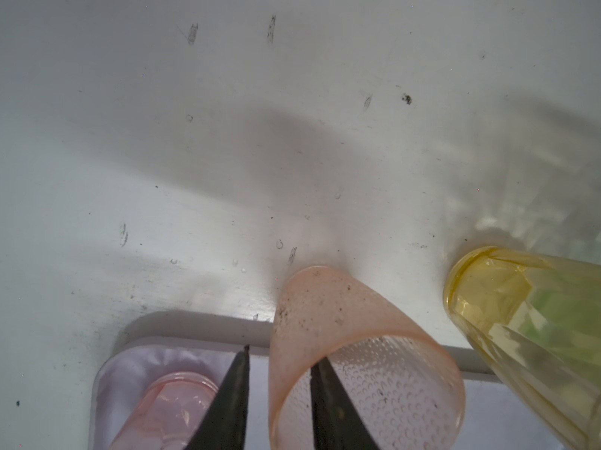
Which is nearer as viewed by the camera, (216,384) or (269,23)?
(269,23)

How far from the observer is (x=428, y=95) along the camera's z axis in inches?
5.90

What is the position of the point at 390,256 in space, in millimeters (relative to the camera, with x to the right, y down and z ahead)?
(57, 19, 170)

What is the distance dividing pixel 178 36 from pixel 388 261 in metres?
0.17

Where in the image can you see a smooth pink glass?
(170, 409)

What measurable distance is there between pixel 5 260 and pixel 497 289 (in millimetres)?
269

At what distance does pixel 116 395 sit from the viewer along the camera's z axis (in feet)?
0.50

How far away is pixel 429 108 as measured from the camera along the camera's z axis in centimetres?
15.2

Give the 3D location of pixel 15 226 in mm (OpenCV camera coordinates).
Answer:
(-152, 1, 122)

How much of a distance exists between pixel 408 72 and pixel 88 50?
16.5 cm

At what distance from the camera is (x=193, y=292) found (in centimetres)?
15.0

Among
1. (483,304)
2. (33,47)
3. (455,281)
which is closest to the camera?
(33,47)

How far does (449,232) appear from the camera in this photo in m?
0.17

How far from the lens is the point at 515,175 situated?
174 millimetres

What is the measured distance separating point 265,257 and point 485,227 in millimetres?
147

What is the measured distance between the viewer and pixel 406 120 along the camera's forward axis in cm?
15.1

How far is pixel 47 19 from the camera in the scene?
0.11 meters

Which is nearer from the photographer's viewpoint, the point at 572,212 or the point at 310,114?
the point at 310,114
